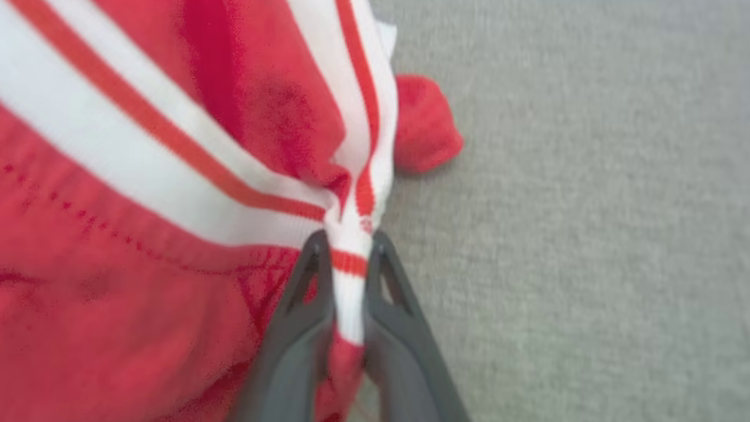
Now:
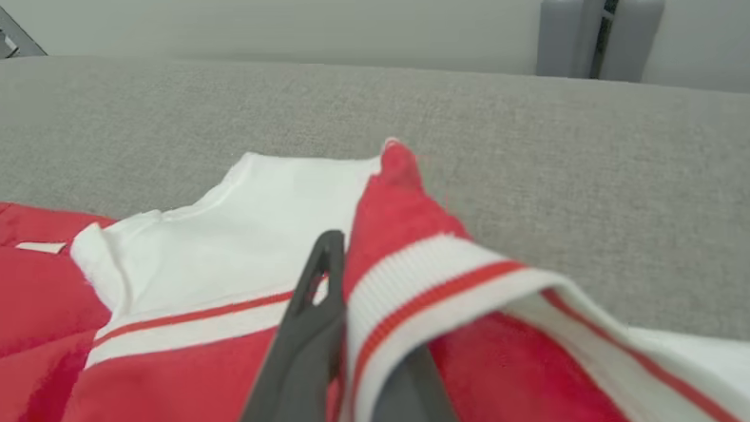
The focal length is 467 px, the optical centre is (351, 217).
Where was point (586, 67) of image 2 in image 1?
out of view
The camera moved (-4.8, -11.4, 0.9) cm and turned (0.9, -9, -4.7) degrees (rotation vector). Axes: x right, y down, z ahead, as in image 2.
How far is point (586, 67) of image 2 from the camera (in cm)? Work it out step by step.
Match in image 1: out of view, so can't triangulate
Depth by eye ≈ 52.3 cm
